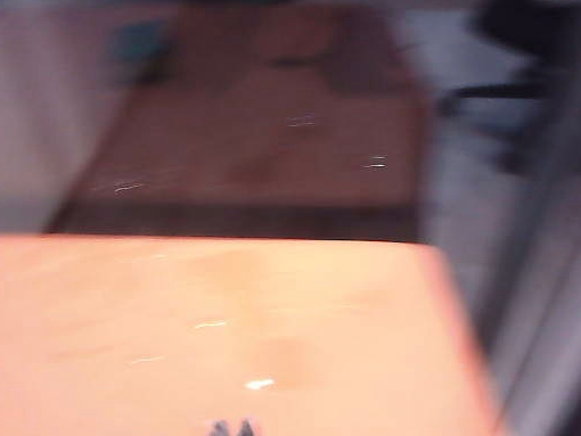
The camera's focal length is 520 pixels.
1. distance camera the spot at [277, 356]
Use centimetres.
32.3 centimeters
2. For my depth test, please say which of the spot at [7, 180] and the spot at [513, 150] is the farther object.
the spot at [513, 150]
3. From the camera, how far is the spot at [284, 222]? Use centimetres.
43.4 centimeters
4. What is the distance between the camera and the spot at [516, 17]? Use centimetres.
151.0 centimeters
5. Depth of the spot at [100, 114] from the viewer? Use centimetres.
57.3 centimeters
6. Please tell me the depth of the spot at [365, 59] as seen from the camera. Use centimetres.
66.6 centimeters
